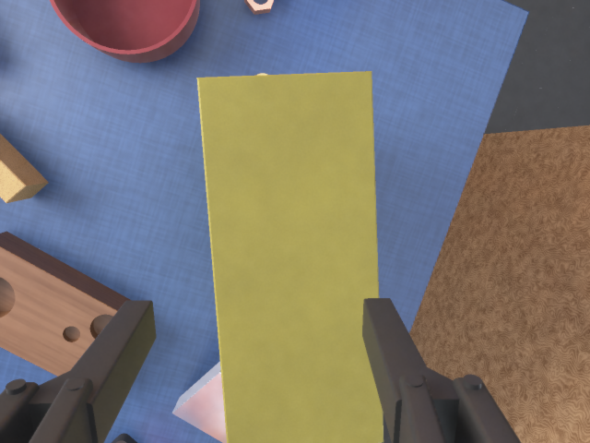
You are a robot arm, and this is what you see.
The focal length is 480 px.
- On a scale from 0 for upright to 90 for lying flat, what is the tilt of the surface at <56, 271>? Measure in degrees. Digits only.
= 1
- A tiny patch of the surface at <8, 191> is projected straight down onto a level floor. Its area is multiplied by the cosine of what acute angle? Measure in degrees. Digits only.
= 1
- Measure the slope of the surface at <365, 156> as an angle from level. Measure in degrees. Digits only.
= 0
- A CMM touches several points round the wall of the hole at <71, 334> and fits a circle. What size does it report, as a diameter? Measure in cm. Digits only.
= 1.5
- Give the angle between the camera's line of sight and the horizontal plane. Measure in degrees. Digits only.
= 79
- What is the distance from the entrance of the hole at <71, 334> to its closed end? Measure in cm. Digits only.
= 0.7
